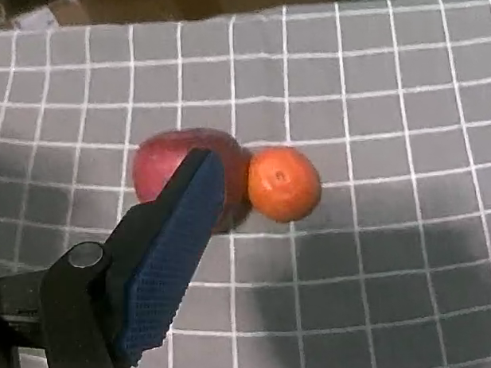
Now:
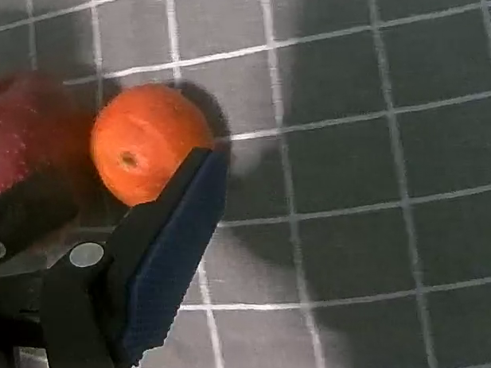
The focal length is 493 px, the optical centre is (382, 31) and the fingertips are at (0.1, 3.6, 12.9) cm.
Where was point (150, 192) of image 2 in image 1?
[288, 196]
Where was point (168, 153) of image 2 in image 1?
[303, 176]
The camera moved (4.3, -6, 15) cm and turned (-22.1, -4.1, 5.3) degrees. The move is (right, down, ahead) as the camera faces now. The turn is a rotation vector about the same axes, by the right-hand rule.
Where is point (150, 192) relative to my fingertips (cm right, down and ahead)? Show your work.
Same point in image 1: (288, 196)
Lens distortion: noticeable, but triangulation still works here
Without the rotation = (288, 196) rotated by (22.1, 4.1, -5.3) degrees = (334, 5)
Parallax in y = 5 - 192 = -187 px
Pixels from centre = 5 - 31 = -26 px
Depth = (focal length * move down - pixels from centre * move ahead) / parallax = (493 * (-6) - (-26) * 15) / (-187) = (-2958 - (-390)) / (-187) = -2568 / (-187) = 13.7 cm
Right of the camera: about -7.3 cm
Down from the camera: about 5.1 cm
From the fingertips = (right, down, depth) - fingertips = (-7.3, 5.1, 13.7) - (0.1, 3.6, 12.9) = (-7.4, 1.5, 0.8) cm
Between the fingers? no
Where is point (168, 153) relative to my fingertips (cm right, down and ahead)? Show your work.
Same point in image 1: (303, 176)
Lens distortion: too large to triangulate
Depth by eye: about 14.1 cm
Right of the camera: about -6.7 cm
Down from the camera: about 3.8 cm
From the fingertips = (right, down, depth) - fingertips = (-6.7, 3.8, 14.1) - (0.1, 3.6, 12.9) = (-6.8, 0.2, 1.2) cm
Between the fingers? no
